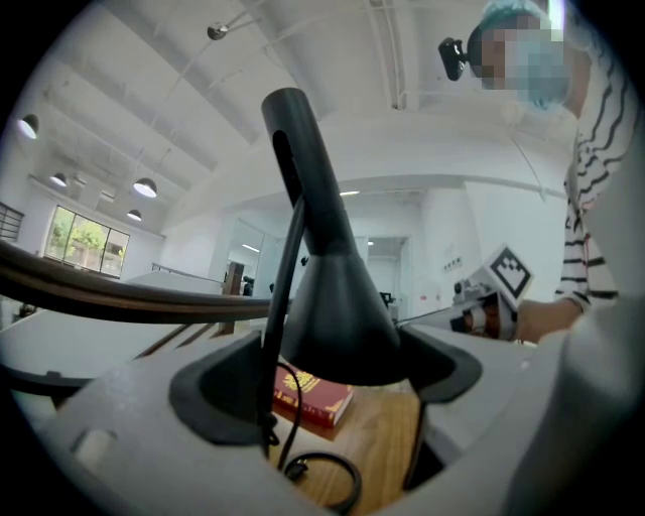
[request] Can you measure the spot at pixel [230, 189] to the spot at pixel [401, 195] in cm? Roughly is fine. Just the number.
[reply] 353
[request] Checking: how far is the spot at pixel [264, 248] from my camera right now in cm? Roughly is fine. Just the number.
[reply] 369
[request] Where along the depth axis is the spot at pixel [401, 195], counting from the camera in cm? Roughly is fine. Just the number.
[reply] 316
